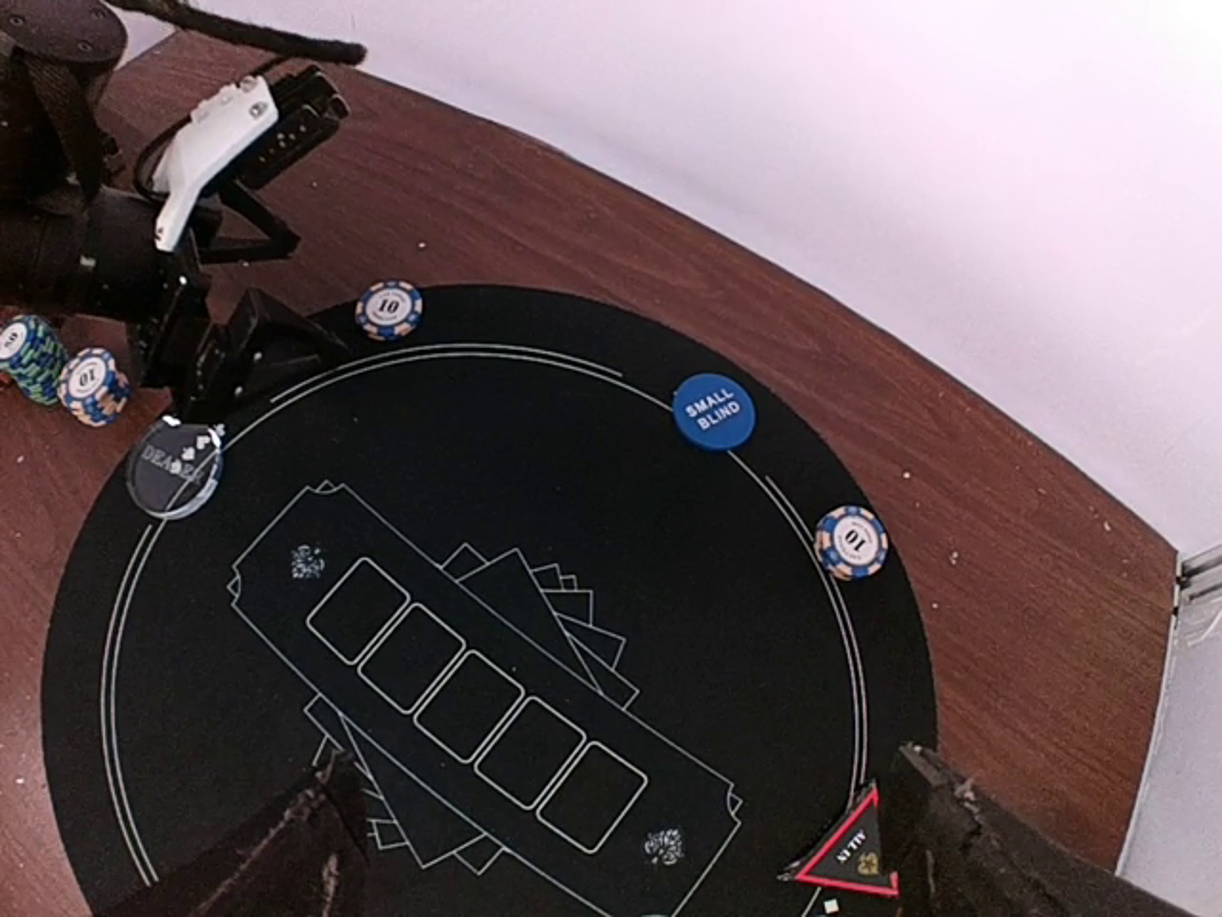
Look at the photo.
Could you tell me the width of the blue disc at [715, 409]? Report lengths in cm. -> It measures about 4.8 cm.
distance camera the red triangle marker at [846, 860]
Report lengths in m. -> I'd say 0.259 m.
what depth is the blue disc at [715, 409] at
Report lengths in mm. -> It's about 365 mm away.
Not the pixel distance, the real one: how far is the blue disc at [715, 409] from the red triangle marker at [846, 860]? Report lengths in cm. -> 25.3 cm or so.
